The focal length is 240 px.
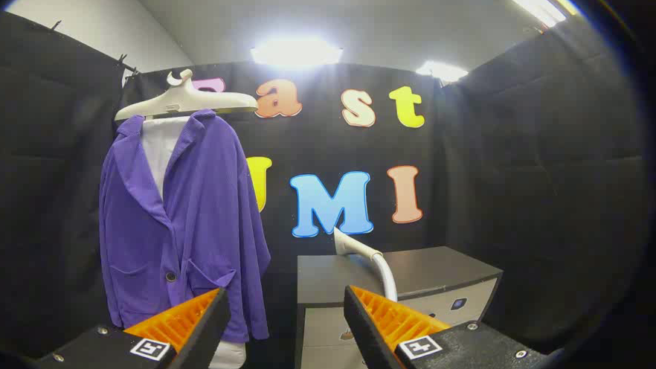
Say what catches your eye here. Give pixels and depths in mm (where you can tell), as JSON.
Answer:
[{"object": "purple jacket", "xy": [186, 230], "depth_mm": 402}, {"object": "low cabinet", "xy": [405, 296], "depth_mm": 423}, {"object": "pale hanger", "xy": [184, 102]}]

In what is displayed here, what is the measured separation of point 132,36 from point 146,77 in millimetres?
1228

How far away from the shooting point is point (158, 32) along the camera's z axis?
169.8cm

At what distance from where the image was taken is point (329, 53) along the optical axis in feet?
8.90

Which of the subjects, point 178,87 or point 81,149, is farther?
point 81,149

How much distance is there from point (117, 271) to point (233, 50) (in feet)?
11.23

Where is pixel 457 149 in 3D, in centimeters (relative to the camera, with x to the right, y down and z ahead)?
(69.5, -20.7, 116.2)

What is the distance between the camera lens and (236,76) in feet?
3.37

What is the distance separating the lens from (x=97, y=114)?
736 mm

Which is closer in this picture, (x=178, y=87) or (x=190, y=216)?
(x=190, y=216)

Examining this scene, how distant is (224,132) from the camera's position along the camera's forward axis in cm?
46.9

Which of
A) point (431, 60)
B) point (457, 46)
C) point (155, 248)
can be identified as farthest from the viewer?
point (431, 60)

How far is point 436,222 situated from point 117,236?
1280 mm

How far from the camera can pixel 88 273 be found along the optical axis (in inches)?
22.19

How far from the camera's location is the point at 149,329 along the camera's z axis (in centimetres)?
6.5

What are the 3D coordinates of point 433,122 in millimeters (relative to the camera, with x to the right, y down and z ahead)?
(586, -381, 1209)

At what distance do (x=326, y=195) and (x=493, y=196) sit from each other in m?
0.82

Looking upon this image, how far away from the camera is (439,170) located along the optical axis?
46.32 inches
